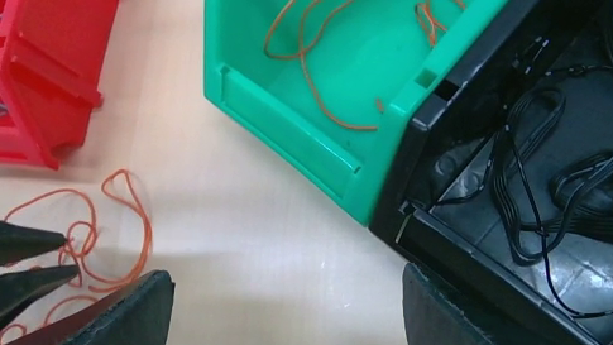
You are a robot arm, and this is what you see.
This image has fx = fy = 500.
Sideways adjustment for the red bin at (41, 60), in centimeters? left: 14.9 centimeters
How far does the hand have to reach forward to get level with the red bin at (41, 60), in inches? 7.1 inches
